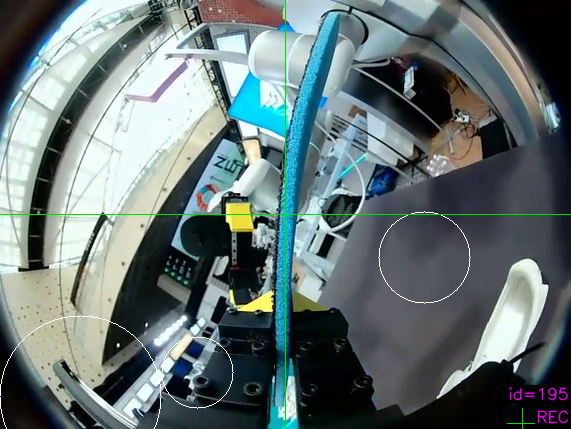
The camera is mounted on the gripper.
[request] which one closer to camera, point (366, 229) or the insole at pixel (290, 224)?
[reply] insole at pixel (290, 224)
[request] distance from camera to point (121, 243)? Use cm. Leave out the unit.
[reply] 375
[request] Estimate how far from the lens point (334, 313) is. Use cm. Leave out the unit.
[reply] 8
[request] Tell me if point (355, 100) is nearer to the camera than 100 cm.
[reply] no
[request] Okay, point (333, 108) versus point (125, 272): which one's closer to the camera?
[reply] point (333, 108)
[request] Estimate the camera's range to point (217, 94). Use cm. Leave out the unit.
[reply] 442
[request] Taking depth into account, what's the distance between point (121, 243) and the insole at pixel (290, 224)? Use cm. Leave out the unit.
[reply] 583
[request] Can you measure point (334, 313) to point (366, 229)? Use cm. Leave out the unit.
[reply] 79
